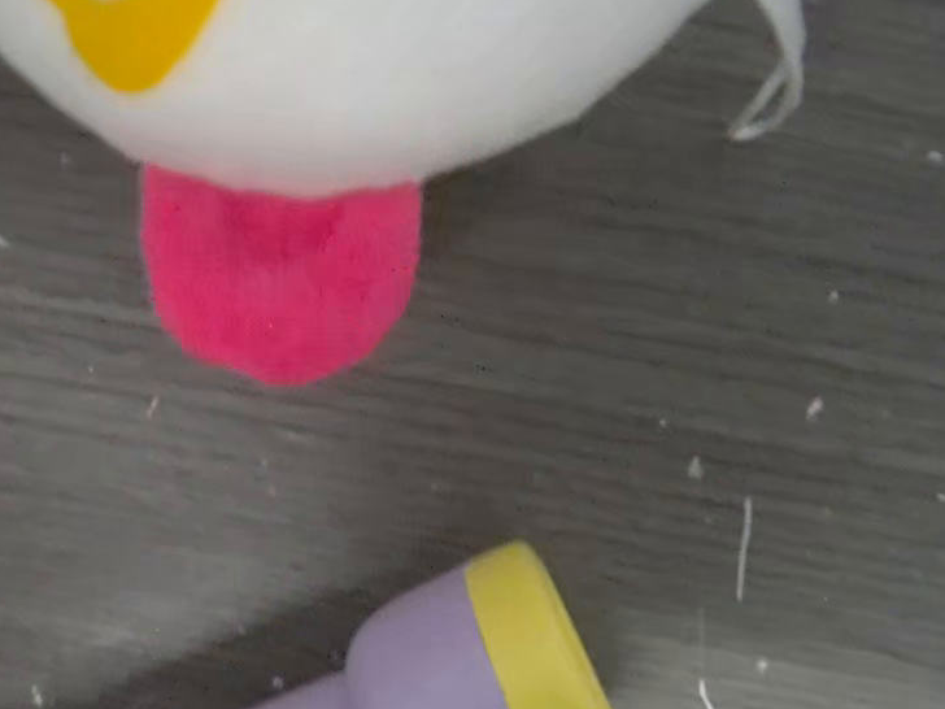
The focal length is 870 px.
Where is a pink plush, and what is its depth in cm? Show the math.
Pixel: (279, 281)
Opposite edges: (148, 271), (411, 289)
Apparent size = sqrt((411 - 148)^2 + (289 - 271)^2) = 264 px
Physical size: about 3.3 cm
Distance from the camera = focal length * physical size / apparent size = 870 * 3.3 / 264 = 10.9 cm
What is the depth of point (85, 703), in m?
0.160
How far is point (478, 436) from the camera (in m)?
0.149
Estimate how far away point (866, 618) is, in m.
0.150
